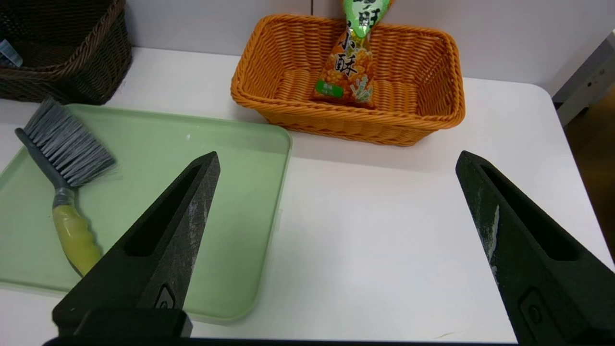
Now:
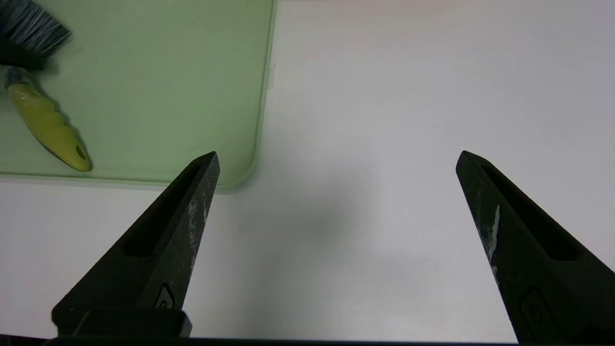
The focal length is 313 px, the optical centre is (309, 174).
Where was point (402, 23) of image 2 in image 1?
[388, 187]
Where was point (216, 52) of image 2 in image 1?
[235, 193]
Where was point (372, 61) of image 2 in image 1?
[362, 216]
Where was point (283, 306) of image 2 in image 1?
out of view
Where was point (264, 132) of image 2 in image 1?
[267, 270]
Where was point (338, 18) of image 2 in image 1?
[337, 177]
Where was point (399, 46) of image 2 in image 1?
[384, 206]
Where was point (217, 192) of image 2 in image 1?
[218, 323]
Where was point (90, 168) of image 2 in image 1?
hidden
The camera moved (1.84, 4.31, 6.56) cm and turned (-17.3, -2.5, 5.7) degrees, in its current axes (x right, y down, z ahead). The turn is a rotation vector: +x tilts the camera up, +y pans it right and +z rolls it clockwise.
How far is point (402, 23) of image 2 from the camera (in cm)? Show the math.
Same point in image 1: (388, 187)
Lens distortion: small
Without the rotation = (388, 187) rotated by (17.3, 2.5, -5.7) degrees = (402, 81)
Shift in y = 81 - 23 = 58 px
Pixels from centre = 81 - 174 = -93 px
Depth = (focal length * move down - pixels from centre * move ahead) / shift = (313 * 4.31 - (-93) * 6.56) / 58 = (1349.03 - (-610.08)) / 58 = 1959.11 / 58 = 33.8 cm
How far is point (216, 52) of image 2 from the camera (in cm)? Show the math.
Same point in image 1: (235, 193)
Lens distortion: small
Without the rotation = (235, 193) rotated by (17.3, 2.5, -5.7) degrees = (245, 104)
Shift in y = 104 - 52 = 52 px
Pixels from centre = 104 - 174 = -70 px
Depth = (focal length * move down - pixels from centre * move ahead) / shift = (313 * 4.31 - (-70) * 6.56) / 52 = (1349.03 - (-459.2)) / 52 = 1808.23 / 52 = 34.8 cm
